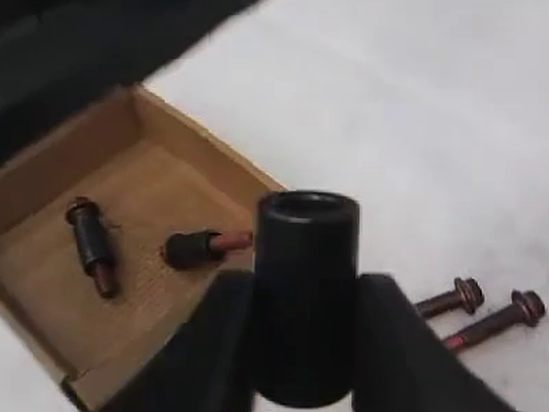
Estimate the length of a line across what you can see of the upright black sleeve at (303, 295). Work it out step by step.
Real size ≈ 3.6 cm
Endpoints: (296, 407), (310, 191)
Size in the image = sqrt((310 - 296)^2 + (407 - 191)^2) = 216 px
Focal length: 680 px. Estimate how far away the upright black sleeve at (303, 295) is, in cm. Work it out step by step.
Distance = focal length * real size / size in the image = 680 * 3.6 / 216 = 11.3 cm
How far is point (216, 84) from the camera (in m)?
0.522
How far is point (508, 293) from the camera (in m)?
0.375
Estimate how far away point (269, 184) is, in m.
0.392
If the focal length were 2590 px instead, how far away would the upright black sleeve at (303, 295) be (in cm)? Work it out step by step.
Distance = focal length * real size / size in the image = 2590 * 3.6 / 216 = 43.2 cm
